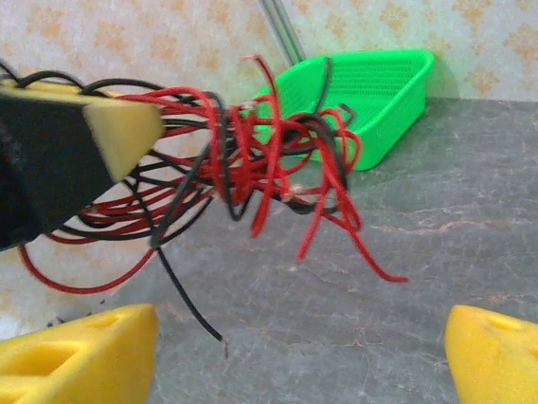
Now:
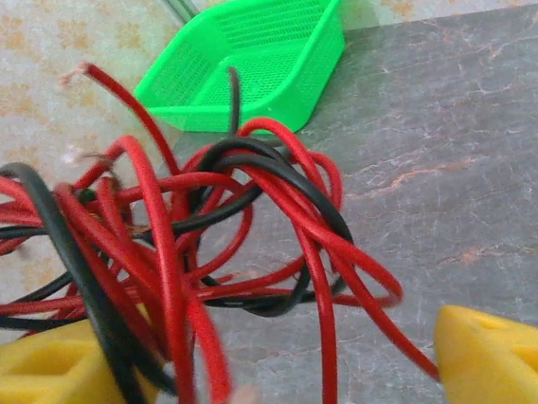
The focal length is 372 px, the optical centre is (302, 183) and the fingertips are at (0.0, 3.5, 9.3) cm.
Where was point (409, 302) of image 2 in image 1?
[433, 325]
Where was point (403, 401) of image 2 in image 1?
[409, 401]
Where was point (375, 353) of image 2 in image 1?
[394, 358]
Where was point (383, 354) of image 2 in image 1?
[400, 360]
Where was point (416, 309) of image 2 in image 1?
[438, 332]
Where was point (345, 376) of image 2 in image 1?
[363, 371]
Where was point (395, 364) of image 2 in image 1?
[409, 371]
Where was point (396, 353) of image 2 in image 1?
[412, 362]
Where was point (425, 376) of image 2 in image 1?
[434, 385]
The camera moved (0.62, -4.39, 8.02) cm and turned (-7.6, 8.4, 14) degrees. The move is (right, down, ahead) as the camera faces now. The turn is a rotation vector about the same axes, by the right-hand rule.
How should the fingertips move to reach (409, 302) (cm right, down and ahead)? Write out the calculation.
In image 1: (433, 325)
Lens distortion: small
Without the rotation = (433, 325) rotated by (7.6, -8.4, -14) degrees = (393, 240)
Shift in y = 240 - 302 = -62 px
Pixels from centre = 240 - 183 = 57 px
Depth = (focal length · move down - pixels from centre · move ahead) / shift = (372 · (-4.39) - 57 · 8.02) / (-62) = (-1633.08 - 457.14) / (-62) = -2090.22 / (-62) = 33.7 cm
Right of the camera = (x - centre x) · depth / focal length = (409 - 302) · 33.7 / 372 = 9.7 cm
Down from the camera = (y - centre y) · depth / focal length = (302 - 183) · 33.7 / 372 = 10.8 cm
Offset = (right, down, depth) - fingertips = (9.7, 10.8, 33.7) - (0.0, 3.5, 9.3) = (9.7, 7.3, 24.4) cm
Would closing now pinch that exact spot? no
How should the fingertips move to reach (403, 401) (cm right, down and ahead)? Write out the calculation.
In image 1: (409, 401)
Lens distortion: small
Without the rotation = (409, 401) rotated by (7.6, -8.4, -14) degrees = (387, 311)
Shift in y = 311 - 401 = -90 px
Pixels from centre = 311 - 183 = 128 px
Depth = (focal length · move down - pixels from centre · move ahead) / shift = (372 · (-4.39) - 128 · 8.02) / (-90) = (-1633.08 - 1026.56) / (-90) = -2659.64 / (-90) = 29.6 cm
Right of the camera ≈ 8.1 cm
Down from the camera ≈ 17.5 cm
Offset = (right, down, depth) - fingertips = (8.1, 17.5, 29.6) - (0.0, 3.5, 9.3) = (8.1, 14.0, 20.3) cm
Would closing now pinch that exact spot? no
